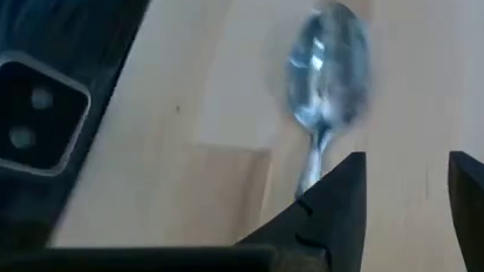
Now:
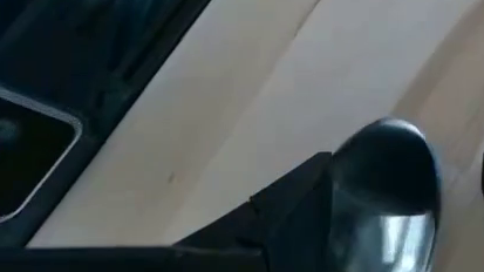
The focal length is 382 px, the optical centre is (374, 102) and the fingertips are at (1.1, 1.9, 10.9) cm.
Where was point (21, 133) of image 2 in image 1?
[55, 99]
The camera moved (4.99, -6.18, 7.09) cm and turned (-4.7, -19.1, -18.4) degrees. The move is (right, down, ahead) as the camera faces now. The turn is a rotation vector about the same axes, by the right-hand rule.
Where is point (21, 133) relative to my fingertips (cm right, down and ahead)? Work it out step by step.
Match in image 1: (55, 99)
Lens distortion: small
Without the rotation = (55, 99) rotated by (4.7, 19.1, 18.4) degrees = (243, 5)
Shift in x = 243 − 21 = 222 px
Pixels from centre = 243 − 374 = -131 px
Depth = (focal length × move right − pixels from centre × move ahead) / shift = (382 × 4.99 − (-131) × 7.09) / 222 = (1906.18 − (-928.79)) / 222 = 2834.97 / 222 = 12.8 cm
Right of the camera ≈ -12.0 cm
Down from the camera ≈ 1.0 cm
From the fingertips = (right, down, depth) − fingertips = (-12.0, 1.0, 12.8) − (1.1, 1.9, 10.9) = (-13.1, -0.9, 1.9) cm
Is that point where the fingertips would close? no
